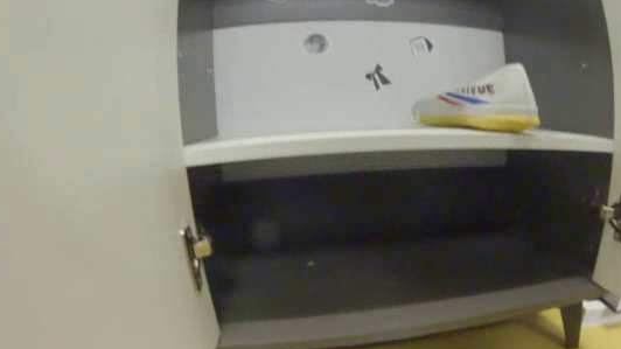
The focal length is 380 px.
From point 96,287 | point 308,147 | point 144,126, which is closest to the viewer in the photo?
point 96,287

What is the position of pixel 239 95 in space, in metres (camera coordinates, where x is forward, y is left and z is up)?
(0.575, 0.112, 0.145)

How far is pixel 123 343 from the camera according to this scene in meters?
0.16

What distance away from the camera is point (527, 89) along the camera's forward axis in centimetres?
31.1

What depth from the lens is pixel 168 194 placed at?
26.6cm

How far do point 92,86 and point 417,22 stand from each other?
0.55m

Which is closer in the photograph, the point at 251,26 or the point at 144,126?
the point at 144,126

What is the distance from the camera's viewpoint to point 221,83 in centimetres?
56.9

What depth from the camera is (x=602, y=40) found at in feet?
1.09

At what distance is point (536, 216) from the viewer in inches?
19.63

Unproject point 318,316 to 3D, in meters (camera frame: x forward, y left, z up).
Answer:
(0.341, -0.006, -0.158)

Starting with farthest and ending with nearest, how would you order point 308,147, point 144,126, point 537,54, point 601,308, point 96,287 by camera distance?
point 537,54 → point 601,308 → point 308,147 → point 144,126 → point 96,287

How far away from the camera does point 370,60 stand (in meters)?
0.58

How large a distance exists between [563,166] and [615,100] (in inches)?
5.67

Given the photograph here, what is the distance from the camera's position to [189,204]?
0.32 metres

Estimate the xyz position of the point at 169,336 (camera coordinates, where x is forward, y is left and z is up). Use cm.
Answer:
(22.0, 9.9, -12.0)

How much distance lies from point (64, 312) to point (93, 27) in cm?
15.7

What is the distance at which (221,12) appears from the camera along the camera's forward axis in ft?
1.78

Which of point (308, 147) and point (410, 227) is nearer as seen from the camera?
point (308, 147)

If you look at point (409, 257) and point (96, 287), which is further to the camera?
point (409, 257)

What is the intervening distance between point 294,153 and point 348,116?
0.31 meters

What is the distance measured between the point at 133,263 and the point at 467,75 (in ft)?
1.99

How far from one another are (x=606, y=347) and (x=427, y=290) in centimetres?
29.4
